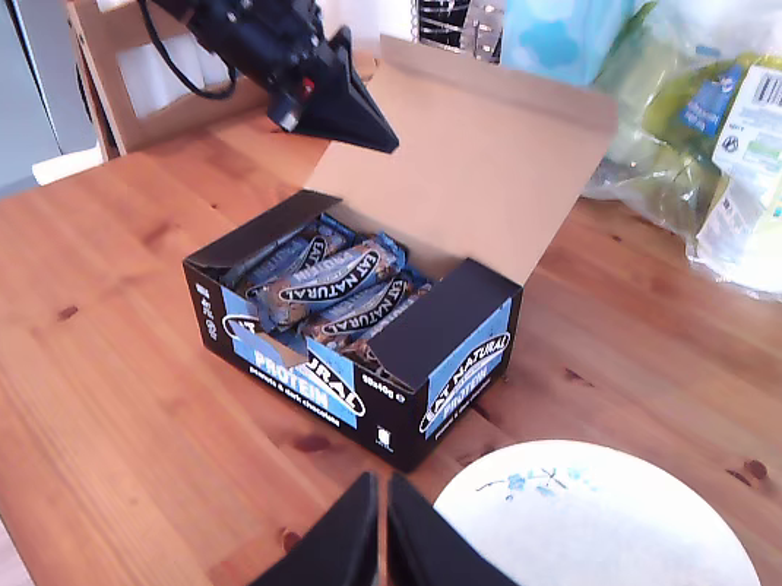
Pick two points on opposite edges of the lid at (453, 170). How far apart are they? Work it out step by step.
True size ≈ 15.3 cm
Edge pixels: (419, 239), (506, 69)
Apparent size = √((506 - 419)² + (239 - 69)²) = 191 px
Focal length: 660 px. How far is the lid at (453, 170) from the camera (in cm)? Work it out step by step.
Distance = focal length × true size / apparent size = 660 × 15.3 / 191 = 52.9 cm
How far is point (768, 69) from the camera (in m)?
0.514
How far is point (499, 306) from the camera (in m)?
0.481
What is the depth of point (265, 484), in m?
0.483
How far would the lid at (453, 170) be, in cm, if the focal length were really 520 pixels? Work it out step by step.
Distance = focal length × true size / apparent size = 520 × 15.3 / 191 = 41.7 cm
